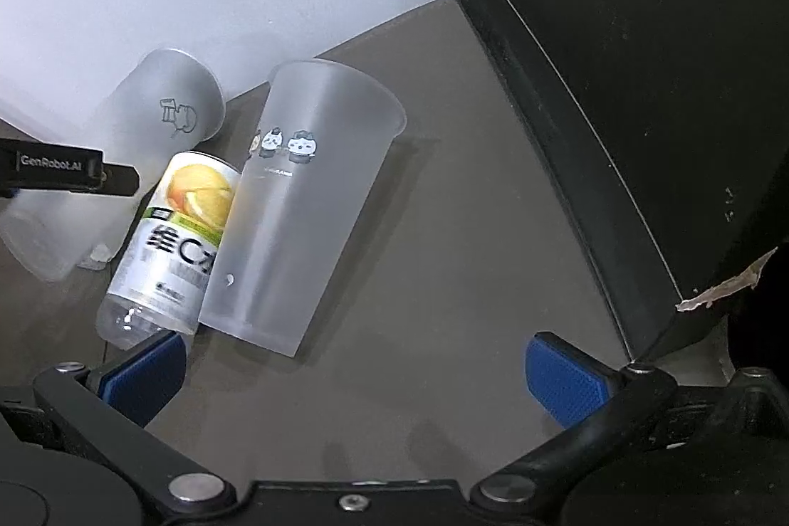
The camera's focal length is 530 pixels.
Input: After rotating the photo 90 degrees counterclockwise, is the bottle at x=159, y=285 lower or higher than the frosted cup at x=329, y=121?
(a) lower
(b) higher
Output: (a)
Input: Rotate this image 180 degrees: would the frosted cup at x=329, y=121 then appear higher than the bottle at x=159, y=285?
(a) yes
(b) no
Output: (b)
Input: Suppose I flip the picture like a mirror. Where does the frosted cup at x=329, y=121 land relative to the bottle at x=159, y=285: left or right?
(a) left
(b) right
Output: (a)
